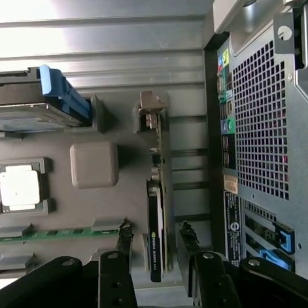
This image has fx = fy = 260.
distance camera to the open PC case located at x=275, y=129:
18 cm
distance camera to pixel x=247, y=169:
23 cm
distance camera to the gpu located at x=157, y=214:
23 cm
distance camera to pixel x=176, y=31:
31 cm
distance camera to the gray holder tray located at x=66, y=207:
30 cm
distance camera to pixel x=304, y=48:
16 cm
